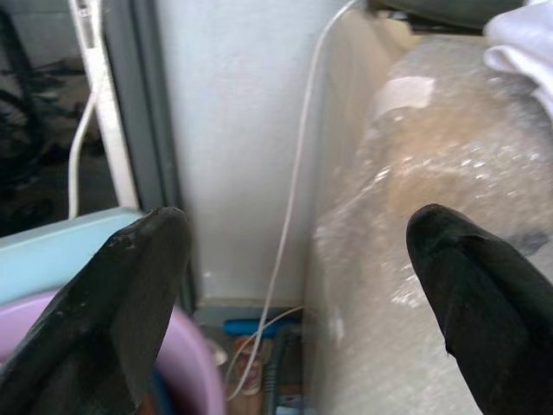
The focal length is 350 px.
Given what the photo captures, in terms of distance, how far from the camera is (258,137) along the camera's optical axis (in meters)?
0.743

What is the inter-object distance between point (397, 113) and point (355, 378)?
0.684ft

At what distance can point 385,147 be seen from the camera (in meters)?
0.212

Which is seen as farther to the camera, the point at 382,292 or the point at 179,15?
the point at 179,15

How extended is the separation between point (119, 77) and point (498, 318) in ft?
2.278

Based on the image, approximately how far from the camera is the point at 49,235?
1.289 ft

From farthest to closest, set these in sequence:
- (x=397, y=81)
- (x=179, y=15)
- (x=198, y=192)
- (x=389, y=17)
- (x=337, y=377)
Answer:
(x=198, y=192), (x=179, y=15), (x=389, y=17), (x=337, y=377), (x=397, y=81)

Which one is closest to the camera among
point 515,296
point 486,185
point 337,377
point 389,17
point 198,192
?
point 515,296

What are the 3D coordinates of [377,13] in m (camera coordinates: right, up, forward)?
(0.123, 0.249, 0.443)

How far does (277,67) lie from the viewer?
0.659 metres

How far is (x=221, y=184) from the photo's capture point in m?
0.811

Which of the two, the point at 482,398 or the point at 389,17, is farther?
the point at 389,17

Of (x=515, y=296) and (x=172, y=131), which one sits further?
(x=172, y=131)

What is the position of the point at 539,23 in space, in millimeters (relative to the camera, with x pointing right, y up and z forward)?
(155, 111, 209)

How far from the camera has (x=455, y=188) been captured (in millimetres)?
189

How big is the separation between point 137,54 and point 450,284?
679mm

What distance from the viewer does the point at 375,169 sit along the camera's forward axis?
0.704 ft

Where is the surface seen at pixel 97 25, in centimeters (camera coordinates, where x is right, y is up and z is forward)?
(-29.6, 29.5, 55.8)

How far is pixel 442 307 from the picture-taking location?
0.083 metres

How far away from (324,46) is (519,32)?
17.72 inches

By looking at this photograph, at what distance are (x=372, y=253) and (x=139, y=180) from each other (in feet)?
2.071

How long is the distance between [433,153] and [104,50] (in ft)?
1.950

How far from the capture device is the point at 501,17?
8.97 inches
